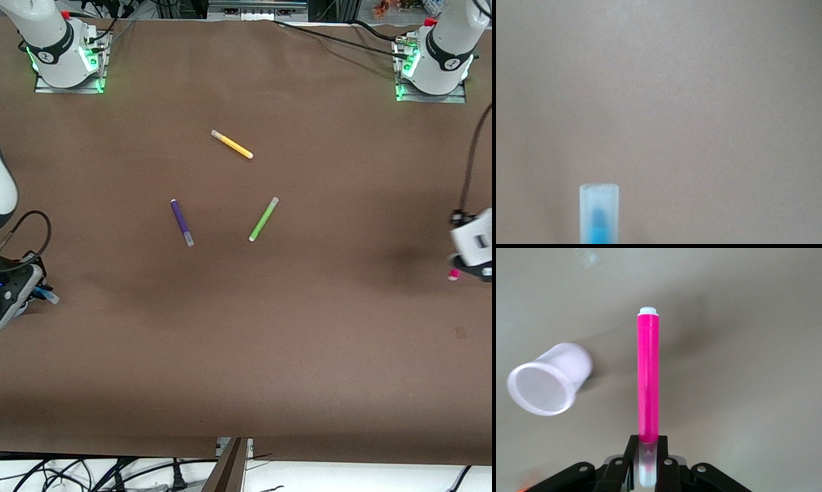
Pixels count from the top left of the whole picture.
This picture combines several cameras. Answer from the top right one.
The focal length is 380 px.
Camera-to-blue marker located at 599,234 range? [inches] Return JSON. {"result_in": 5.5}
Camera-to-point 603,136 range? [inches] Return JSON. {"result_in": 12.6}
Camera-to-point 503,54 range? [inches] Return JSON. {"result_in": 13.1}
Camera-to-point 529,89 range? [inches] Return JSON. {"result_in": 12.9}
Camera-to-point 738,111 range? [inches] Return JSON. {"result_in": 12.5}
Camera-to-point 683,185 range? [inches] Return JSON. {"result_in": 12.4}
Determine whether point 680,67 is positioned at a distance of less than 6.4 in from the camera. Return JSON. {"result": false}
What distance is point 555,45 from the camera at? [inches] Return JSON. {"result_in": 13.0}
